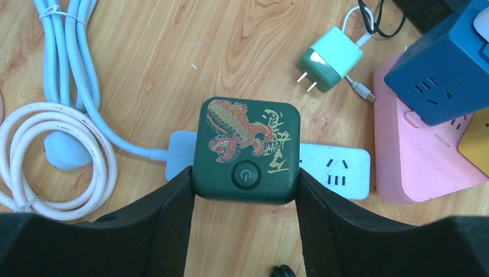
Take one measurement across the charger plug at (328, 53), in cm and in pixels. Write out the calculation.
True span ≈ 3.9 cm
Edges: (316, 42), (347, 71)
Span in pixels = sqrt((347 - 316)^2 + (71 - 42)^2) = 42 px
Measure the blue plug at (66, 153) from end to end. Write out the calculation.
True span ≈ 3.3 cm
Edges: (56, 131), (74, 168)
Span in pixels = sqrt((74 - 56)^2 + (168 - 131)^2) = 41 px
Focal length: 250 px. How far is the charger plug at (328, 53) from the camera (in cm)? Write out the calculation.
Depth = focal length * true span / span in pixels = 250 * 3.9 / 42 = 23.2 cm
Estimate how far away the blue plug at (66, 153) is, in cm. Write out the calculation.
Depth = focal length * true span / span in pixels = 250 * 3.3 / 41 = 20.1 cm
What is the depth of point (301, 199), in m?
0.13
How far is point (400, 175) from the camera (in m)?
0.19
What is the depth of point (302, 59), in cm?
22.8
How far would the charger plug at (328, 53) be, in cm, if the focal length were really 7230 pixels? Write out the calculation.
Depth = focal length * true span / span in pixels = 7230 * 3.9 / 42 = 671.4 cm
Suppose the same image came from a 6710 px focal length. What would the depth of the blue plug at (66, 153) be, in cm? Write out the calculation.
Depth = focal length * true span / span in pixels = 6710 * 3.3 / 41 = 540.1 cm
